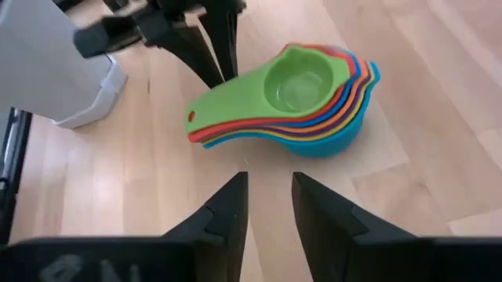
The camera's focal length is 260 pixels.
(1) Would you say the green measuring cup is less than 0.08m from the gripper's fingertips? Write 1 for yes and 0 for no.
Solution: 0
